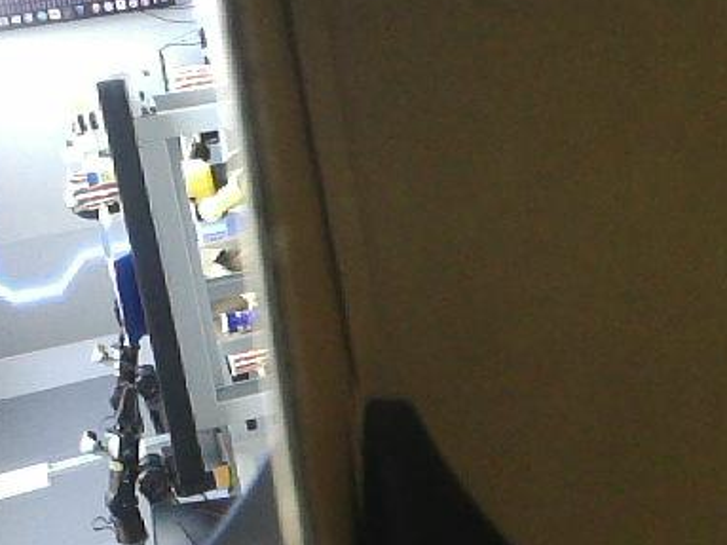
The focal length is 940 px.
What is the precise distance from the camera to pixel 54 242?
4385 mm

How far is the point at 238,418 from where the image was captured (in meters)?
1.80

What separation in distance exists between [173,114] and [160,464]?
0.67 meters

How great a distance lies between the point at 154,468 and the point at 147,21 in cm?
309.4

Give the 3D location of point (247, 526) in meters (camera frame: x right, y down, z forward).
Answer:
(-0.011, 0.023, 0.088)

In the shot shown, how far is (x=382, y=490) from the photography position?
0.313 ft

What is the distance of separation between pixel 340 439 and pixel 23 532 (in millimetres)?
3777

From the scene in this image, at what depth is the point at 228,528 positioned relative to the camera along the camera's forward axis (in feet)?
0.29

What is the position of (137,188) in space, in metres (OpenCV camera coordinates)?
(-0.407, -0.151, 1.680)

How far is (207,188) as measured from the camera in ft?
10.64

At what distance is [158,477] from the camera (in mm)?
1781

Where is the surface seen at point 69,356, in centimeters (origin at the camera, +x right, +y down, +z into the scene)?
(-139.1, 39.4, 444.4)

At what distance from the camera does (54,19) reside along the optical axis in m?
4.23

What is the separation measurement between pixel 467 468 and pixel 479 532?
6.4cm

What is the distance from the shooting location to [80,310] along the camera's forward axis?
4491 mm

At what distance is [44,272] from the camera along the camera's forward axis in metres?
4.40
